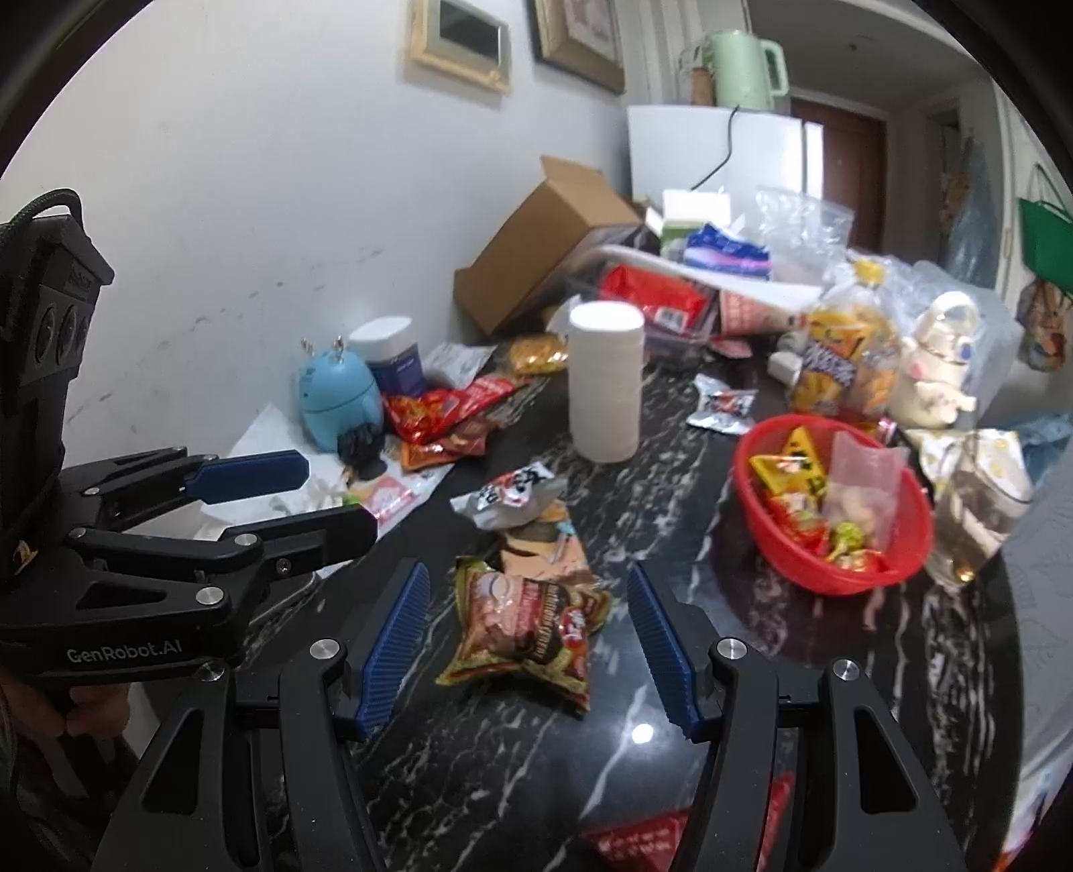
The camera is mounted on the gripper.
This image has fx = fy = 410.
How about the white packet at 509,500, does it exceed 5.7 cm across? no
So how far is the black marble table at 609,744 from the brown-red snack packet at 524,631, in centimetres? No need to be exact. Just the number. 9
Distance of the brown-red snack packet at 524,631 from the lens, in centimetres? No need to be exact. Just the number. 20
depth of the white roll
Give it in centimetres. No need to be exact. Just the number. 33
